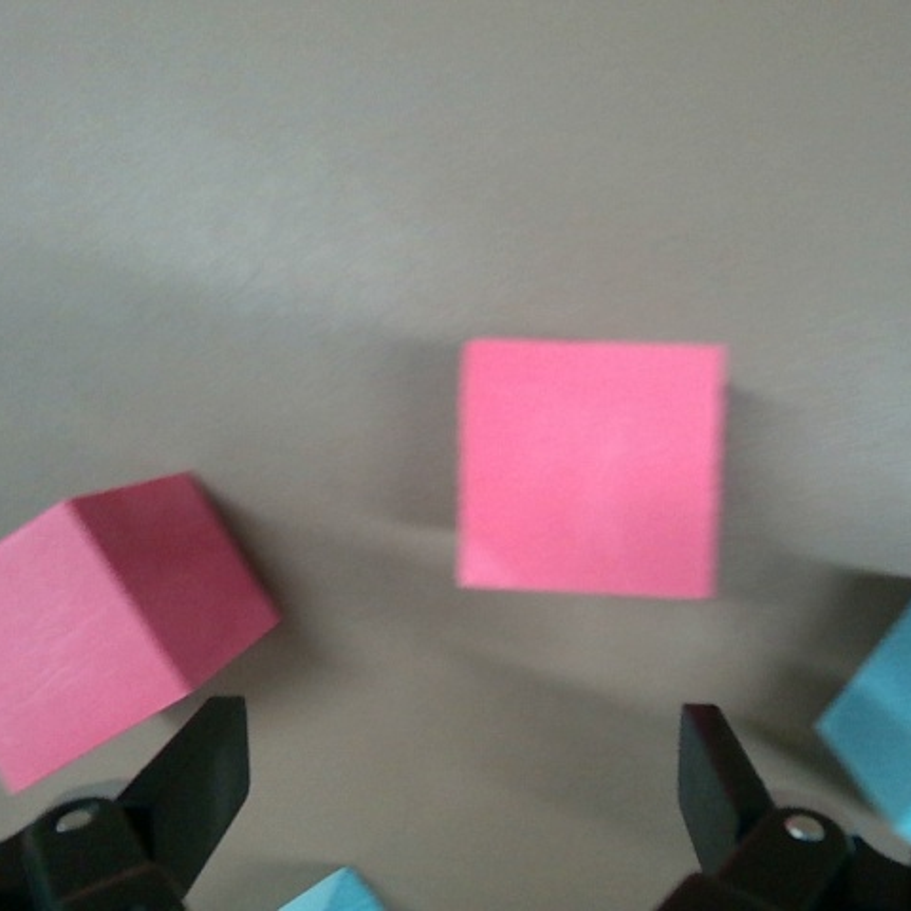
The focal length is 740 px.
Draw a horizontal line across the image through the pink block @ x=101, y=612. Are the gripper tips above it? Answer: no
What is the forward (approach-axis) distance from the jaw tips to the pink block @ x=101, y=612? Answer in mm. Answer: 21 millimetres
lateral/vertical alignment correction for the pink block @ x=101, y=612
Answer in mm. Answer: 93 millimetres left; 23 millimetres up
